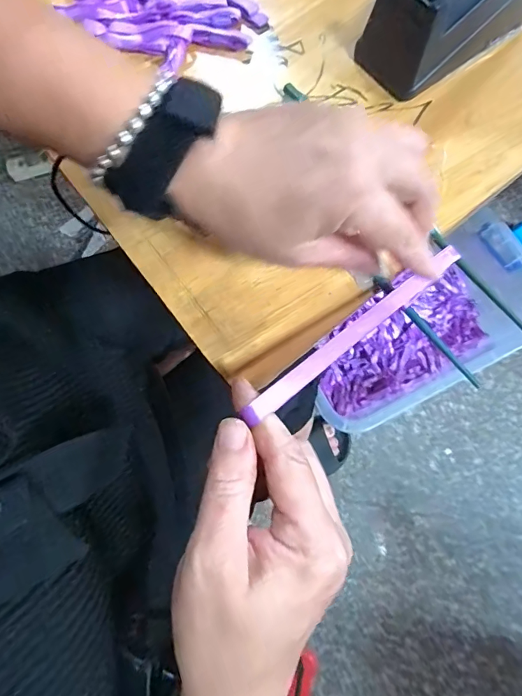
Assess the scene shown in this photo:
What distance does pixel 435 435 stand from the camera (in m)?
0.946

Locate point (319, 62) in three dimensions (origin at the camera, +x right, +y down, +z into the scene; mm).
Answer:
(45, -222, 297)

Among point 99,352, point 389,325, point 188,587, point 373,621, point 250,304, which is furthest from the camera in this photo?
point 373,621

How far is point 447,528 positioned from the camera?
0.914 m

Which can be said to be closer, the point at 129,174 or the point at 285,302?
the point at 129,174

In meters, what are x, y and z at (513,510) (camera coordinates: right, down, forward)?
(0.524, 0.327, 0.909)

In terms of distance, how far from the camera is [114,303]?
47.0 centimetres

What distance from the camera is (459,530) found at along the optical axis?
2.990 ft

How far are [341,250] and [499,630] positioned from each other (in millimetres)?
973

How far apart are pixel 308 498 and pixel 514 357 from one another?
96.8cm

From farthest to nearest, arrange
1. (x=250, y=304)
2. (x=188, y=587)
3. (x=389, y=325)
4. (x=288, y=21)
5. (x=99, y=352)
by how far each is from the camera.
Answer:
(x=389, y=325) → (x=99, y=352) → (x=288, y=21) → (x=250, y=304) → (x=188, y=587)

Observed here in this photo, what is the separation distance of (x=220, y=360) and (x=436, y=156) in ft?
0.677

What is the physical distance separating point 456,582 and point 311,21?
3.267 feet

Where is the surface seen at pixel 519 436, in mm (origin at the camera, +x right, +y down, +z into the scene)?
(566, 186, 936)

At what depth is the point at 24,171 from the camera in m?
1.071

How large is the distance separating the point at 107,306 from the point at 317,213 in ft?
1.157

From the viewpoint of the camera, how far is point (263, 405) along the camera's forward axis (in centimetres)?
21.0

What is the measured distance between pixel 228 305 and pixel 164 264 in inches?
2.00

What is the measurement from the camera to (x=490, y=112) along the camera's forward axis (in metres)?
0.288

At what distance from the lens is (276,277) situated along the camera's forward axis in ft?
0.873

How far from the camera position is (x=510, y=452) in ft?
3.063

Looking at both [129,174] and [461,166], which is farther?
[461,166]

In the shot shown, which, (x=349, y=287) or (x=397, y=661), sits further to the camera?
(x=397, y=661)
